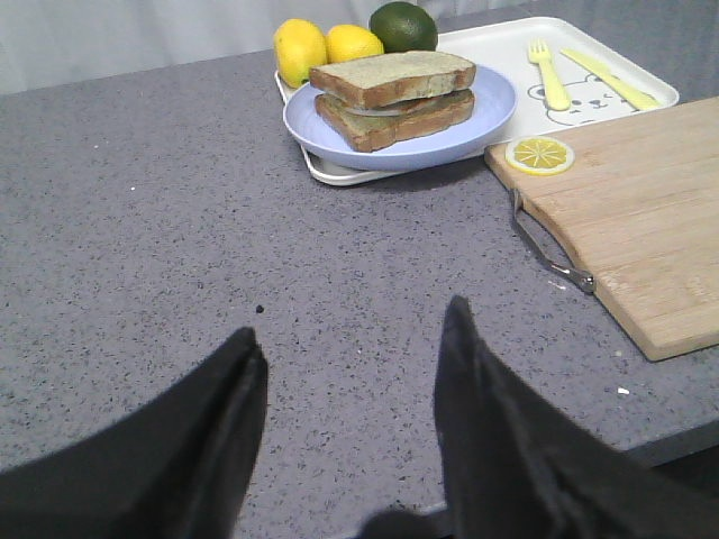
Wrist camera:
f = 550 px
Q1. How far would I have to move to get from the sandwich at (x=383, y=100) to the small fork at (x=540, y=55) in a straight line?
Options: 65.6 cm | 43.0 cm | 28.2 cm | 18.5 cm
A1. 28.2 cm

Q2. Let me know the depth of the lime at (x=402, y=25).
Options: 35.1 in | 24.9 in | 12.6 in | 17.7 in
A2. 24.9 in

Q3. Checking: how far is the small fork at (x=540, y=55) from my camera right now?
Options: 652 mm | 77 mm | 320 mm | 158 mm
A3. 652 mm

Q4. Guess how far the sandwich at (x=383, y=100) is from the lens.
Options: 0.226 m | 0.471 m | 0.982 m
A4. 0.471 m

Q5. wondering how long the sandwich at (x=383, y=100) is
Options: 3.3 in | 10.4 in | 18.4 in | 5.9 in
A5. 5.9 in

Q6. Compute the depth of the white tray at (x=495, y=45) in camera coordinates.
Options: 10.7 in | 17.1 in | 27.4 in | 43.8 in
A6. 27.4 in

